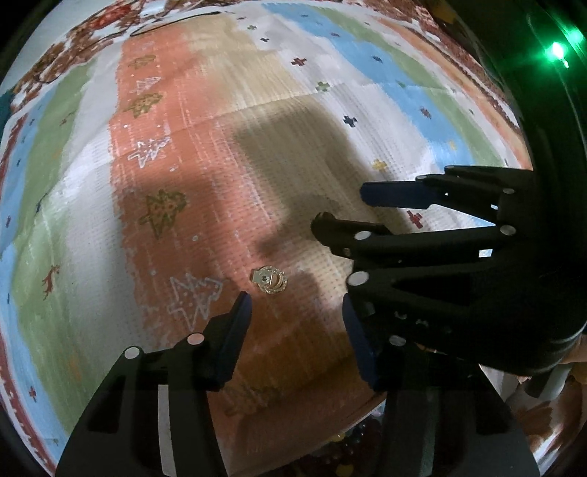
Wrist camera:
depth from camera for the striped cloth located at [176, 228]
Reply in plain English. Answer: Along the camera's viewing axis, the striped cloth located at [176, 228] is 145 mm out.
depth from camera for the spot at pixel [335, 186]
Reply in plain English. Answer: Along the camera's viewing axis, the spot at pixel [335, 186] is 176 mm out.
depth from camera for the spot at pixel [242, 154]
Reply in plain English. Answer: Along the camera's viewing axis, the spot at pixel [242, 154] is 170 mm out.
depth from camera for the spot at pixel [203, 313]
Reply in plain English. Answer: Along the camera's viewing axis, the spot at pixel [203, 313] is 131 mm out.
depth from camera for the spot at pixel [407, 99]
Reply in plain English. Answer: Along the camera's viewing axis, the spot at pixel [407, 99] is 234 mm out.
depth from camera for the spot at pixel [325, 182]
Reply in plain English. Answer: Along the camera's viewing axis, the spot at pixel [325, 182] is 176 mm out.
